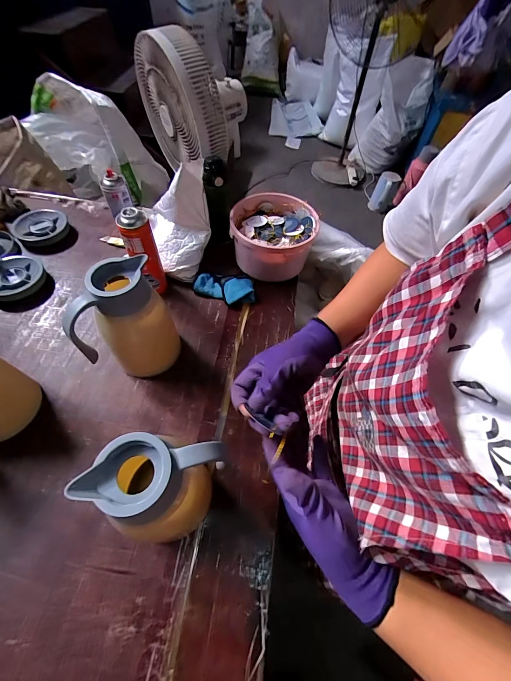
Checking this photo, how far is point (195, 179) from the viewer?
0.712 m

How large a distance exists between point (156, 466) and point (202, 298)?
1.648 ft

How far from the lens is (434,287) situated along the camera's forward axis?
0.239 m

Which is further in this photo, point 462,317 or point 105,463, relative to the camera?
point 105,463

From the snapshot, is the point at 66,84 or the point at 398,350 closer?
the point at 398,350

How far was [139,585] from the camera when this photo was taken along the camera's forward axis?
452 mm

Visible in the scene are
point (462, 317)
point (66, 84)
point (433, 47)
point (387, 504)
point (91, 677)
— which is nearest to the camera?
point (462, 317)

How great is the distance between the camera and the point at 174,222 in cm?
76.1

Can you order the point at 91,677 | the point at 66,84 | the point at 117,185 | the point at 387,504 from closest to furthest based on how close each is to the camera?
the point at 387,504
the point at 91,677
the point at 117,185
the point at 66,84

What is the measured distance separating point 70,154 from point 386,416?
209.4 cm

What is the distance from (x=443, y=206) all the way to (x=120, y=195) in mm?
802

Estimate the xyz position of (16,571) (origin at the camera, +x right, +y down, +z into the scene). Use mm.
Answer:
(-369, 357, 457)

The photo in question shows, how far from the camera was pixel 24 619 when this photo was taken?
1.400 feet

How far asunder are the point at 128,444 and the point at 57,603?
318 millimetres

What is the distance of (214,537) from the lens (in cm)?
49.0

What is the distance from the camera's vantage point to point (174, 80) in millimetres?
757

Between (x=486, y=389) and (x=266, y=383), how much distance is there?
8.27 inches

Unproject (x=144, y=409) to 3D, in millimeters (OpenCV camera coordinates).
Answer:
(-225, 140, 599)

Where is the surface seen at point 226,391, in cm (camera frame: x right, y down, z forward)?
(-6.2, 10.9, 63.0)

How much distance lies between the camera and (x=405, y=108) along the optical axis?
2033 mm

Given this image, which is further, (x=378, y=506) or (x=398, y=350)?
(x=378, y=506)

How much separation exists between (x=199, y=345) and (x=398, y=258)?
1.499 feet

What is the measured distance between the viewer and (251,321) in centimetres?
73.6
